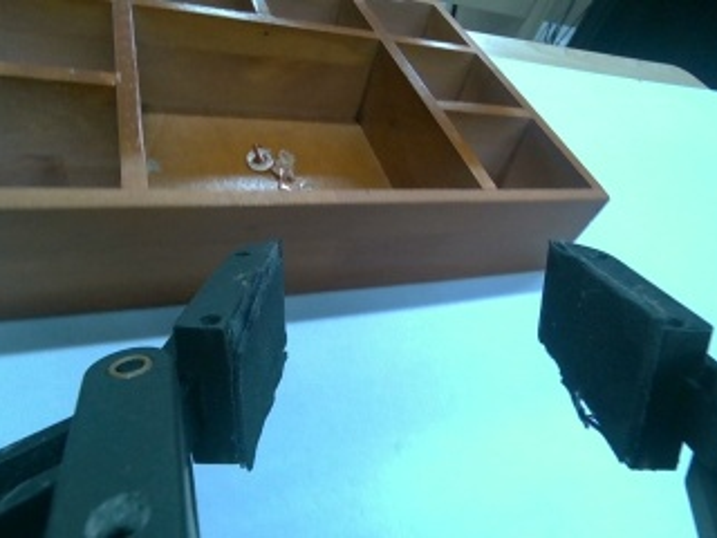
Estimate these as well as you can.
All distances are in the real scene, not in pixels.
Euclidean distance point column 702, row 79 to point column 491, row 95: 1.263 meters
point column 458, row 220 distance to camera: 0.190 meters
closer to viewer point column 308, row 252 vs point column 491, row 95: Point column 308, row 252
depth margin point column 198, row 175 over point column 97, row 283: 0.063 meters
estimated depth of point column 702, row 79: 1.189 meters
